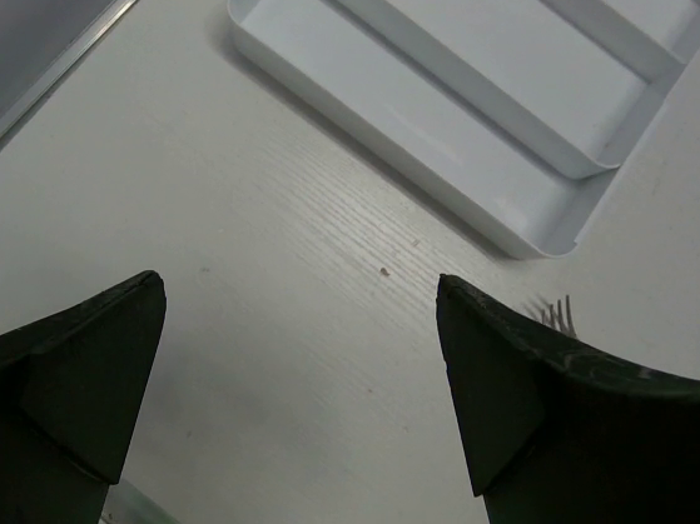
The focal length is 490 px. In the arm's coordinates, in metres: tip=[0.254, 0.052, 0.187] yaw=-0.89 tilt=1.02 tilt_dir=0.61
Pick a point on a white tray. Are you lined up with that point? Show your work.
White tray: at (535, 211)
Where the gripper would land if lowered straight down: (277, 290)
Gap right in the image ≈ 0.180 m
Gap up in the image ≈ 0.056 m
Image right, in the arm's axes = (cos(yaw), sin(yaw)) = (cos(-0.89), sin(-0.89)) = (0.629, -0.777)
Image up, in the arm's axes = (-sin(yaw), cos(yaw)) = (0.777, 0.629)
Move = gap right · image right + gap up · image up = 0.180 · (0.629, -0.777) + 0.056 · (0.777, 0.629) = (0.157, -0.105) m
New position = tip + move = (0.254, 0.052) + (0.157, -0.105) = (0.411, -0.053) m
Length of the move = √(0.157² + (-0.105)²) = 0.189 m
Lined up (within 0.02 m)? 0.189 ≥ 0.02, so no
